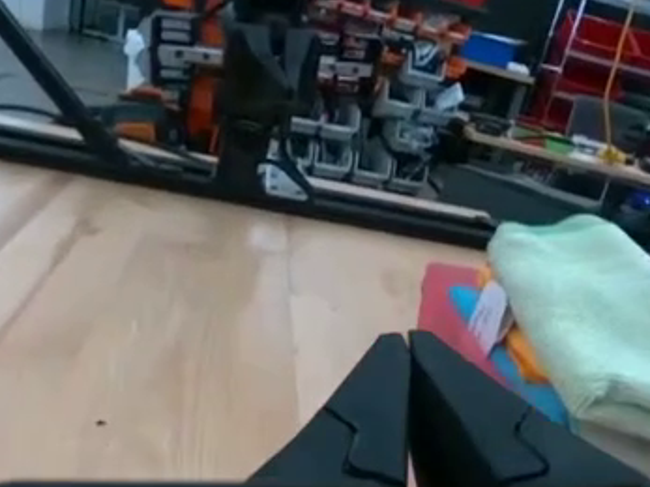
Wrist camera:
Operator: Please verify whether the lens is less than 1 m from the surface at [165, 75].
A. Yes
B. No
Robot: A. Yes
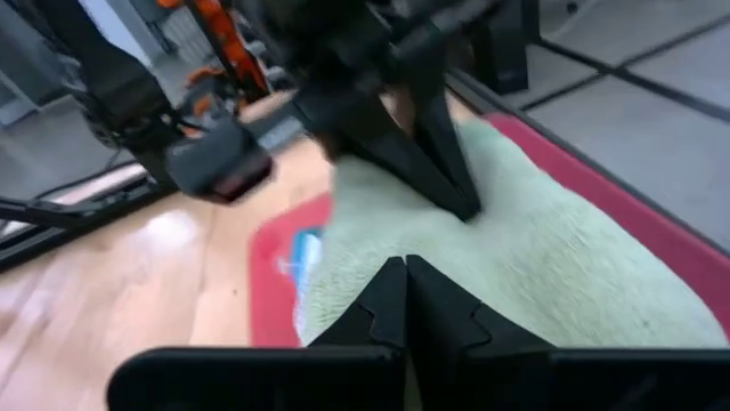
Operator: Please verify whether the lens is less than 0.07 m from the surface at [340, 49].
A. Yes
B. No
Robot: B. No
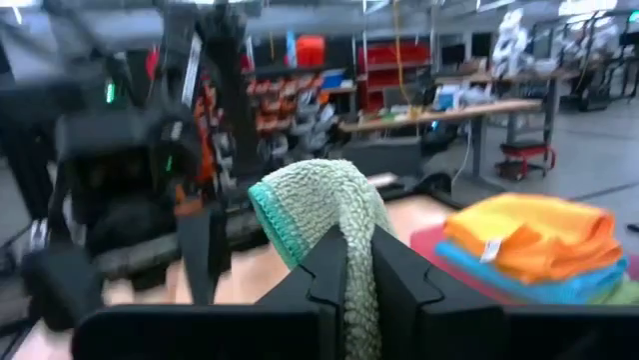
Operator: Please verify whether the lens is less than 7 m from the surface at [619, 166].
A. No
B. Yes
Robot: B. Yes
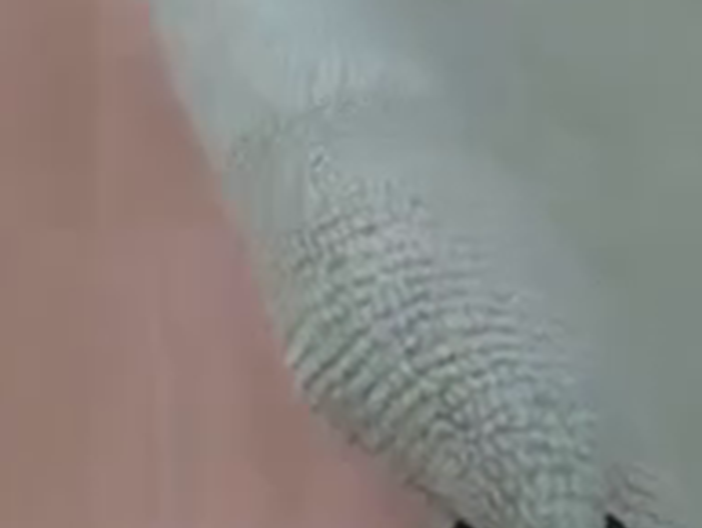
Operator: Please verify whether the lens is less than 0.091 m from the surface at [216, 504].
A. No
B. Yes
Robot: A. No
